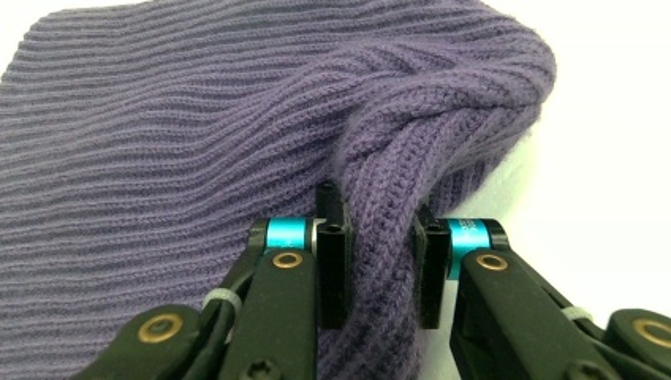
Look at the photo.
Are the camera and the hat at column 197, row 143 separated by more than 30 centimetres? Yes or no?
No.

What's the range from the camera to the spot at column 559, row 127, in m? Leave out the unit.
0.143

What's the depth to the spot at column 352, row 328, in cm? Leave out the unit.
8.2

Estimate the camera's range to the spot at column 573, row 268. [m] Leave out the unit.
0.122

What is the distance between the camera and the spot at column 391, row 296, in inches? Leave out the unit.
3.1

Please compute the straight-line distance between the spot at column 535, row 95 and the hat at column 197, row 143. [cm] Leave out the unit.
10.2

